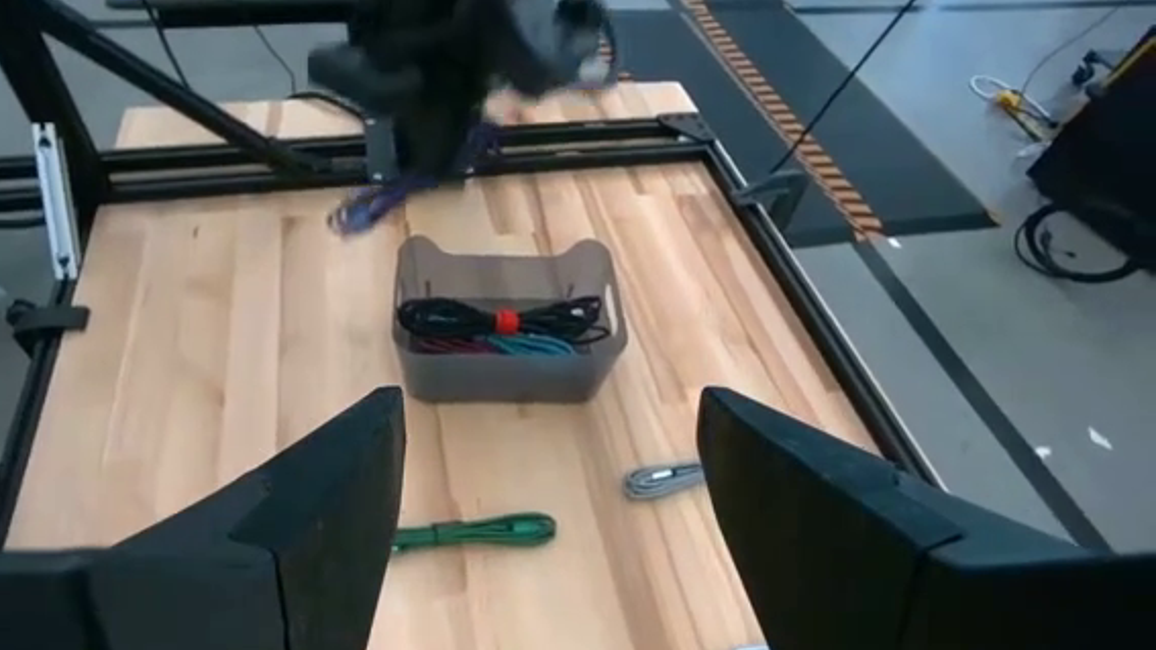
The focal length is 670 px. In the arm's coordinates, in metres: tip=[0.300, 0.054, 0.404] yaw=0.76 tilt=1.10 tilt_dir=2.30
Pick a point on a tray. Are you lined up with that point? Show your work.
Tray: pixel (423, 359)
Where the gripper would land if lowered straight down: below the image
Gap right in the image ≈ -0.053 m
Gap up in the image ≈ 0.271 m
Image right, in the arm's axes = (cos(yaw), sin(yaw)) = (cos(0.76), sin(0.76)) = (0.725, 0.689)
Image up, in the arm's axes = (-sin(yaw), cos(yaw)) = (-0.689, 0.725)
Move = gap right · image right + gap up · image up = -0.053 · (0.725, 0.689) + 0.271 · (-0.689, 0.725) = (-0.225, 0.160) m
New position = tip + move = (0.300, 0.054) + (-0.225, 0.160) = (0.075, 0.214) m
Distance to move = √((-0.225)² + 0.160²) = 0.276 m
Lined up (within 0.02 m)? 0.276 ≥ 0.02, so no
